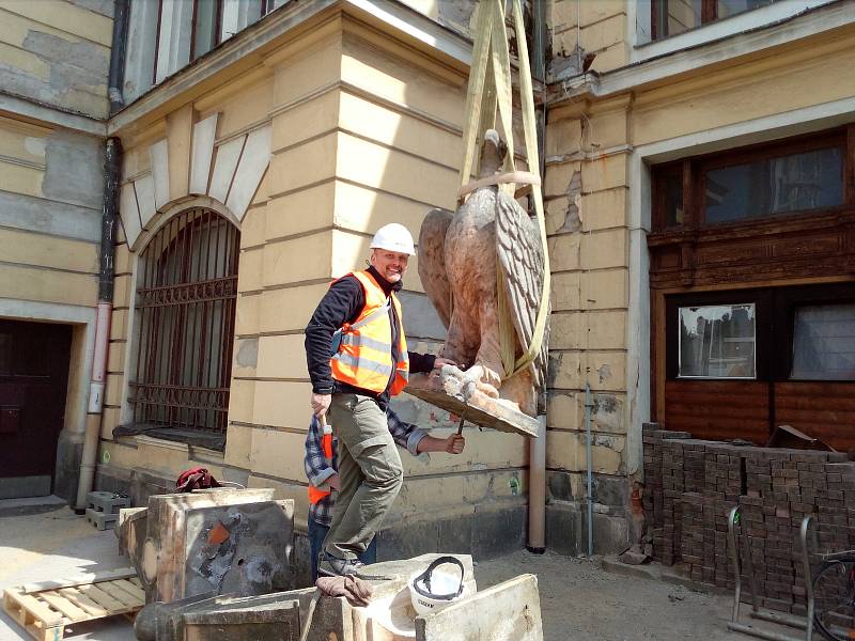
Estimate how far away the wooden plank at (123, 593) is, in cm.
439.1
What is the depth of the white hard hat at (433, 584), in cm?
294.9
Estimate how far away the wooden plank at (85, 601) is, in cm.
418.0
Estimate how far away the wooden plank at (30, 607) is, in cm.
400.8
